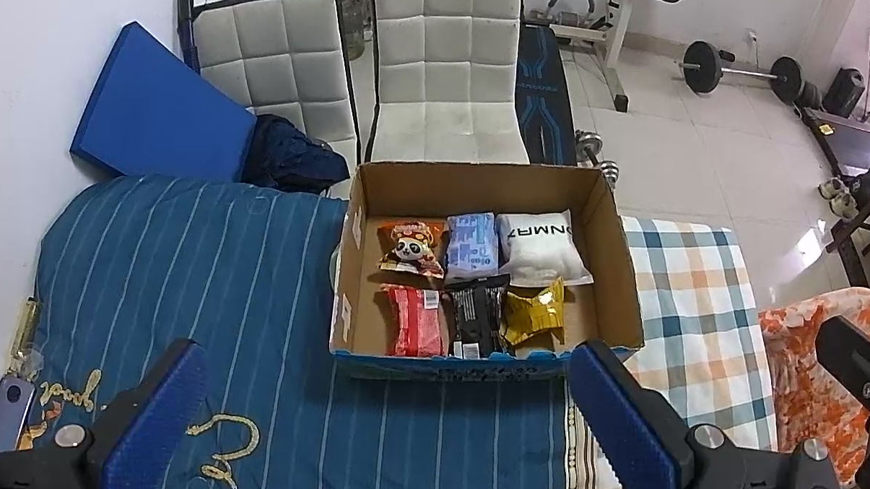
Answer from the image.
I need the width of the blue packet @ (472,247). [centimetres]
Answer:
6.5 centimetres
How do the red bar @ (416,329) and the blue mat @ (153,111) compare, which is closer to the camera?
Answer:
The red bar
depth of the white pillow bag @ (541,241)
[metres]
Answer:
0.533 metres
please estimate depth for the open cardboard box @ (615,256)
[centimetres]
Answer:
49.3 centimetres
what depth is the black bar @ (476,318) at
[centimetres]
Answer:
51.4 centimetres
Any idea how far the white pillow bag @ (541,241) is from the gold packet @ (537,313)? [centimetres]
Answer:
9.4 centimetres
